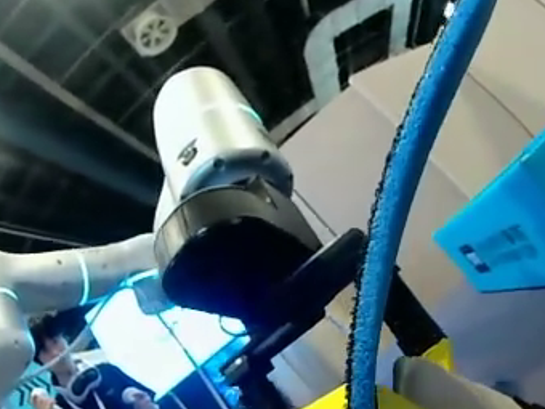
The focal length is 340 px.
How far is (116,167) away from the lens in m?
4.816

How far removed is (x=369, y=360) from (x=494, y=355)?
0.312 meters

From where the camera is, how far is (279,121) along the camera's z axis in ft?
19.495

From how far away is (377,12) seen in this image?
15.168 ft

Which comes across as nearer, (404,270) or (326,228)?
(404,270)

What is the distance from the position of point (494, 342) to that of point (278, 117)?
5824 millimetres

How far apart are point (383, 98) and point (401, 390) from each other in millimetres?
1943

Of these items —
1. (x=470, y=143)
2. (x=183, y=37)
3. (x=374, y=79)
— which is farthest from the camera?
(x=183, y=37)

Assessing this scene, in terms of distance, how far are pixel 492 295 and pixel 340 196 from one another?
144.2 cm

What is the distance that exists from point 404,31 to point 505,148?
4345 millimetres

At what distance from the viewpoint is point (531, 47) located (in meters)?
1.576

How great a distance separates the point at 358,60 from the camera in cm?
527.0

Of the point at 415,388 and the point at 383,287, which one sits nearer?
the point at 383,287

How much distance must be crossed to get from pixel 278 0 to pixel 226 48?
968 mm

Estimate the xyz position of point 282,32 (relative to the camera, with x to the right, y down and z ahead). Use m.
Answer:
(0.000, -2.546, 4.586)

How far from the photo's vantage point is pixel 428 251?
1595 mm

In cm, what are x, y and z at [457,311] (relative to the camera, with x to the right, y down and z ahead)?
(33.5, 19.4, 52.8)

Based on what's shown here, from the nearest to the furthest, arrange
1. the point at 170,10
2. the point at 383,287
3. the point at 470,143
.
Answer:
the point at 383,287 → the point at 470,143 → the point at 170,10

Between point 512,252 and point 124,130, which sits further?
point 124,130

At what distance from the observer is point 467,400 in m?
0.085

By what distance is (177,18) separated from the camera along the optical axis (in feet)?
12.621

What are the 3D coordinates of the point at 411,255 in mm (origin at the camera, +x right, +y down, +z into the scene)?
(716, 260, 1632)

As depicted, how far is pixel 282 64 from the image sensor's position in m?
5.070
